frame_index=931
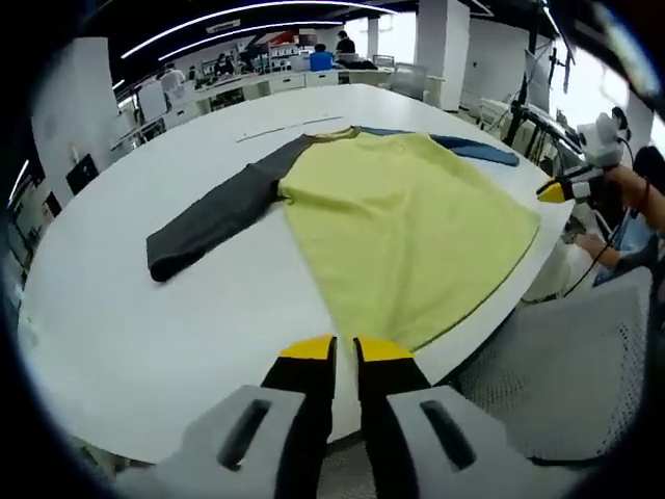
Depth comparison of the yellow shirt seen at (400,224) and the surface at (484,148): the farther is the surface at (484,148).
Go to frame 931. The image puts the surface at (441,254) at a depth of 8.8in.
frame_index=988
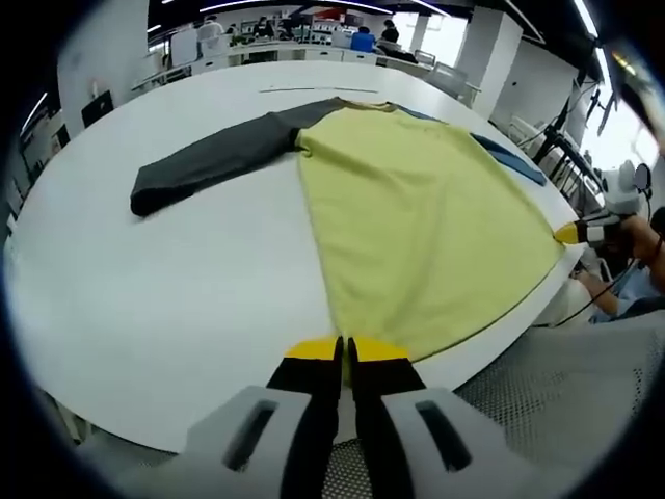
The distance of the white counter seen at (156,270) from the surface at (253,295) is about 3.6in.
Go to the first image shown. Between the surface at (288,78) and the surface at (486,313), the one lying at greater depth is the surface at (288,78).
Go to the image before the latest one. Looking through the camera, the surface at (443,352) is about 6.2in away.
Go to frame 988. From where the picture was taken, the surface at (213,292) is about 5.1in away.
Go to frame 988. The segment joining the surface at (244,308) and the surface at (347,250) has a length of 3.4in.
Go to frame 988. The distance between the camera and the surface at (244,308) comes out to 5.1in.
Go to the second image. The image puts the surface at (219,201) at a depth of 7.0in.
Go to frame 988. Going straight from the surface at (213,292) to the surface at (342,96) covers 18.0in.
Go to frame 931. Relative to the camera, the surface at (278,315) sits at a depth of 7.1in.
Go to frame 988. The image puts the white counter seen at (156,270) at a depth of 5.0in.
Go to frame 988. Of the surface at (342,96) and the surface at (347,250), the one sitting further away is the surface at (342,96).
